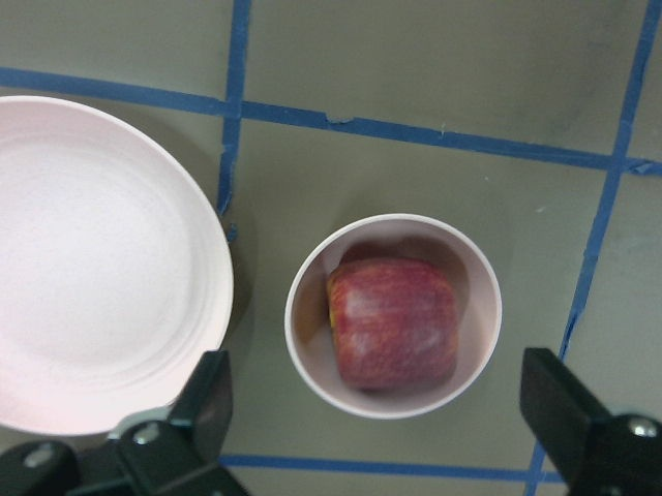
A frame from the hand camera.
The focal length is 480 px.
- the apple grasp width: 0.065 m
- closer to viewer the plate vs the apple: the apple
